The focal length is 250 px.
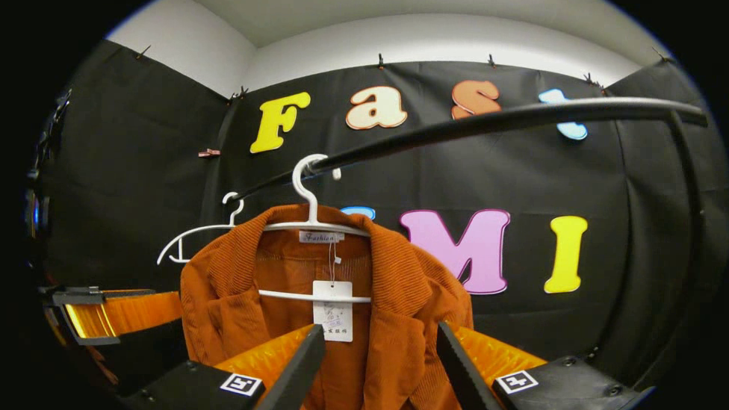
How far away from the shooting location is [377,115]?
89.8 cm

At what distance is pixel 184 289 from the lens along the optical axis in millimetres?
246

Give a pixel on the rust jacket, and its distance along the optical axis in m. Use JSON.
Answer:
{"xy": [377, 362], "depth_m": 0.222}

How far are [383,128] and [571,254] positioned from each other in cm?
87.5

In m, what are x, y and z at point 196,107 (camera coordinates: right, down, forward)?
(-0.891, -0.597, 0.919)

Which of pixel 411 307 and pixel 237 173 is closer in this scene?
pixel 411 307

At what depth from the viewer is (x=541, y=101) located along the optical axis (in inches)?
28.99

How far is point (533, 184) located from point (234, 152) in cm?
129.8

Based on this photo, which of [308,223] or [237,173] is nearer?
[308,223]

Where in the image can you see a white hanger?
(308, 205)

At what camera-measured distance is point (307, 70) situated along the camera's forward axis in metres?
1.58

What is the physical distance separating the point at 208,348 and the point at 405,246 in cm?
32.3

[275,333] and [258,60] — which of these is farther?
[258,60]

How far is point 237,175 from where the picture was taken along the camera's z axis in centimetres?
99.5

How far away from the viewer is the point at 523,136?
2.401ft

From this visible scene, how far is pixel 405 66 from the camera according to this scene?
940 millimetres

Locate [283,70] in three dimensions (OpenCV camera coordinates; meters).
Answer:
(-0.711, -1.318, 1.666)

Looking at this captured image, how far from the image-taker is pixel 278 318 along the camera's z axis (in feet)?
0.91

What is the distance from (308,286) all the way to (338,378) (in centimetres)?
16.0
